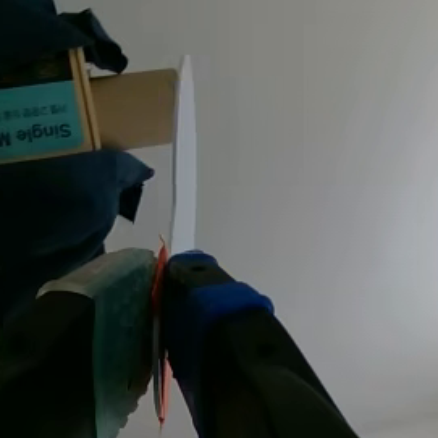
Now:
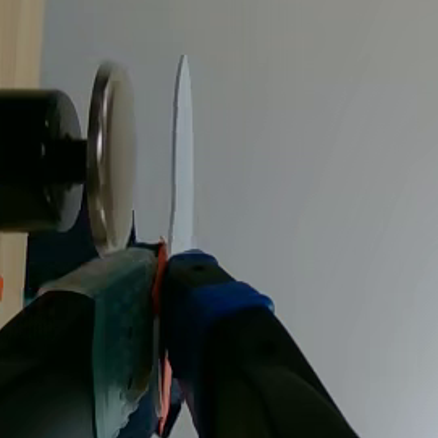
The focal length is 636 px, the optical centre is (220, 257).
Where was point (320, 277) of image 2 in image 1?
[272, 24]
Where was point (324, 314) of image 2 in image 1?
[280, 65]
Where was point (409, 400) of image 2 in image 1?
[377, 142]
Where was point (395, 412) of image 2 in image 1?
[363, 157]
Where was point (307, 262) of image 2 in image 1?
[255, 9]
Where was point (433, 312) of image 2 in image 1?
[395, 46]
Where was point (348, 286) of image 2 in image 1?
[302, 31]
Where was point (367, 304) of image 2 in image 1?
[325, 48]
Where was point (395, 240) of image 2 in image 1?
out of view
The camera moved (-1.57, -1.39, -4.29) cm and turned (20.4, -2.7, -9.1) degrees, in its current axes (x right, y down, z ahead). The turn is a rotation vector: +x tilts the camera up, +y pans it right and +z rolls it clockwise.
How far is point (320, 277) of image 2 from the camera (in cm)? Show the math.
In image 1: (272, 24)
Lens distortion: small
With the camera's turn undone = (272, 24) rotated by (-20.4, 2.7, 9.1) degrees = (315, 271)
Parallax in y = 271 - 277 = -6 px, too small to triangulate
Depth: about 114.9 cm
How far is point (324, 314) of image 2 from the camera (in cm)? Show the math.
In image 1: (280, 65)
Lens distortion: small
With the camera's turn undone = (280, 65) rotated by (-20.4, 2.7, 9.1) degrees = (319, 309)
Parallax in x = 319 - 324 = -5 px, too small to triangulate
Depth: about 118.7 cm
